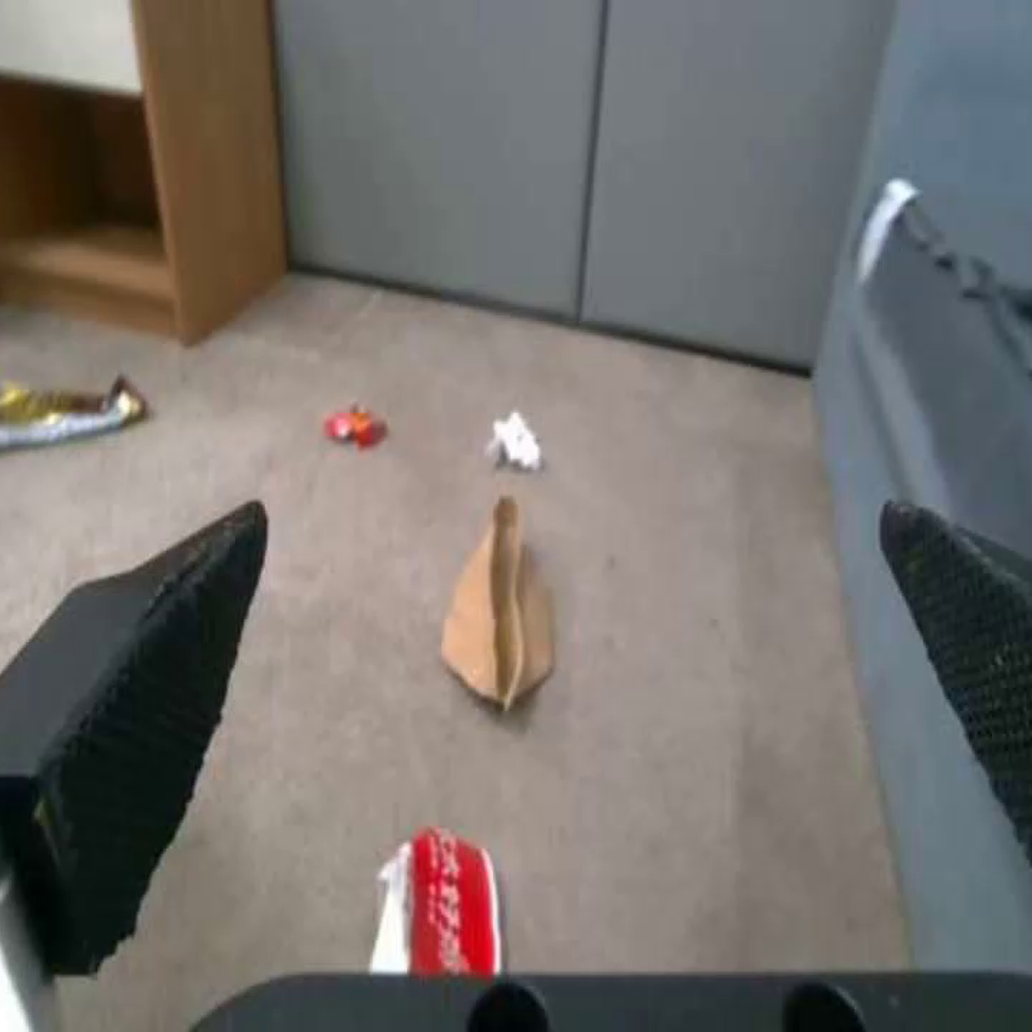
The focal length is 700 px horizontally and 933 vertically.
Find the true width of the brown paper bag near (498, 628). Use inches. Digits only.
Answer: 3.8
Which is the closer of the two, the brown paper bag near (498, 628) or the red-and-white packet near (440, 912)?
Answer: red-and-white packet
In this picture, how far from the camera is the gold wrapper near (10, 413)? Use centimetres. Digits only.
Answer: 82.4
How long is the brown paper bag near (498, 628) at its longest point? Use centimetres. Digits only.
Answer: 18.5
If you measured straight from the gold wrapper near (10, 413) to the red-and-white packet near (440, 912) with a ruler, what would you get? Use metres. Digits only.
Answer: 0.729
